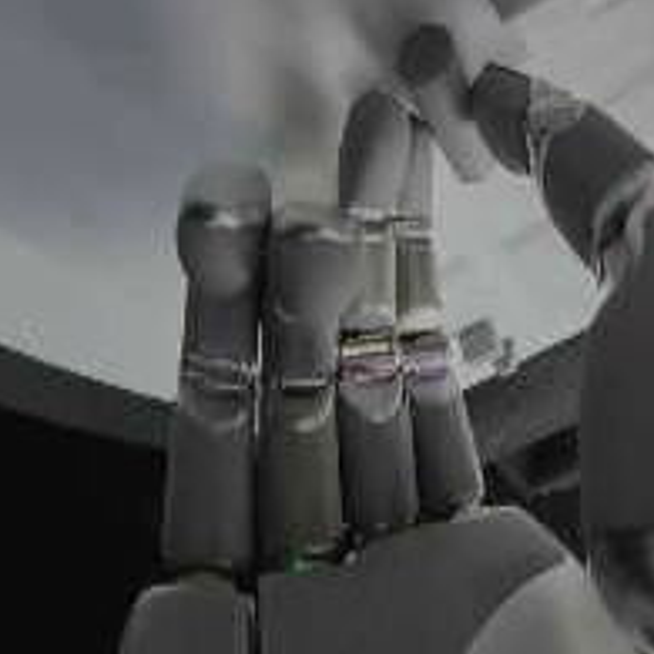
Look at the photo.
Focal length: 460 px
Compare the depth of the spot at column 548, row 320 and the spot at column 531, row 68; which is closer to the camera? The spot at column 531, row 68 is nearer.
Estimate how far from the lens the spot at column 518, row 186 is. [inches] The depth is 6.5 inches.
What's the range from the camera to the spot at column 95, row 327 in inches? About 8.6 inches from the camera.
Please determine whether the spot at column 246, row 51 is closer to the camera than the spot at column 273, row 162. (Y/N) Y
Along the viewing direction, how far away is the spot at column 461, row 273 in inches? 8.3 inches, roughly.
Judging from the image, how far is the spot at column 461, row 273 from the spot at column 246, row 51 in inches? Around 5.4 inches, point to point.
